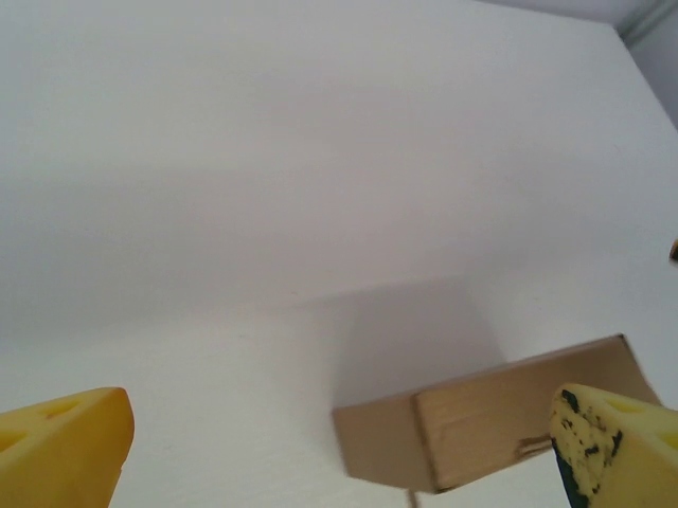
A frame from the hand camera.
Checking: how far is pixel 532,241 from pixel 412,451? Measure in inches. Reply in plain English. Straight line: 10.8 in.
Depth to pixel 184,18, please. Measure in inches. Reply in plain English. Estimated at 13.8 in.
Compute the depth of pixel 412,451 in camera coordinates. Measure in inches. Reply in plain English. 7.3 in.
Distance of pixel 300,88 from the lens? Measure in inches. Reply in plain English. About 14.4 in.
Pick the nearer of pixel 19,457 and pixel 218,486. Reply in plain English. It's pixel 19,457.
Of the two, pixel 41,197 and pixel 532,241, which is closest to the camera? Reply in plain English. Pixel 41,197, I think.
